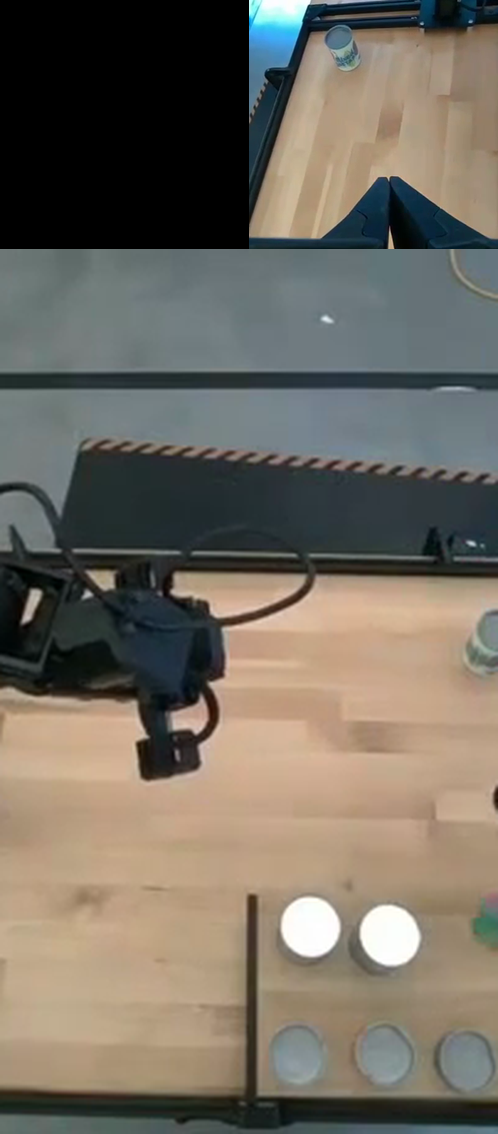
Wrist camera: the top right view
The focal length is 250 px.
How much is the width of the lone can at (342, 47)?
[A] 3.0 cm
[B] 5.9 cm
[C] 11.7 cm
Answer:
[B] 5.9 cm
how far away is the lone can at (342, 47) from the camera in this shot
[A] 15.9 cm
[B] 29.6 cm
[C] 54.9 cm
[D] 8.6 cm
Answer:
[C] 54.9 cm
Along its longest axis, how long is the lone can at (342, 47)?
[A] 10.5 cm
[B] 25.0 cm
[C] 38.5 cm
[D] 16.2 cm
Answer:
[A] 10.5 cm
